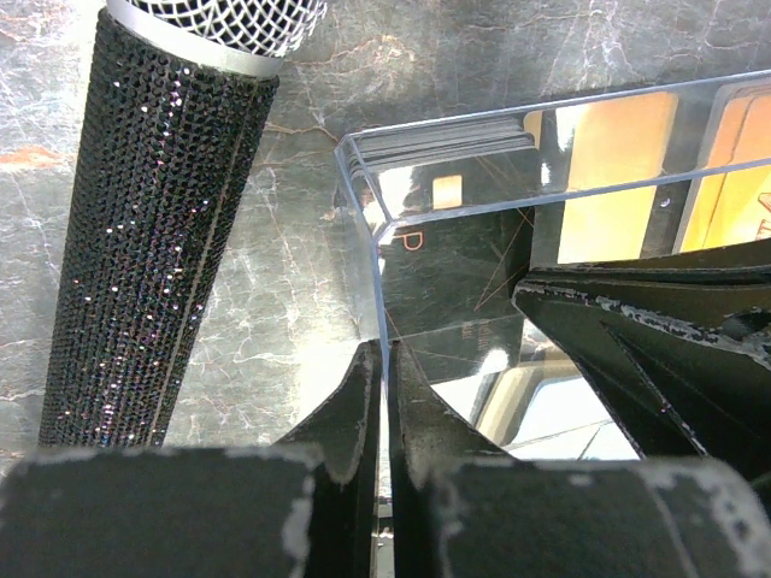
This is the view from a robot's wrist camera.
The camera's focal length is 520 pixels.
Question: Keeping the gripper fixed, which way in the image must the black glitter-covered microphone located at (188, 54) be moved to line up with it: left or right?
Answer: right

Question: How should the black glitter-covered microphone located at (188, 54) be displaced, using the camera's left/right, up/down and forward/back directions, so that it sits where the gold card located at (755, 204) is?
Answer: right by 176 millimeters, then down by 14 millimeters, then forward by 92 millimeters

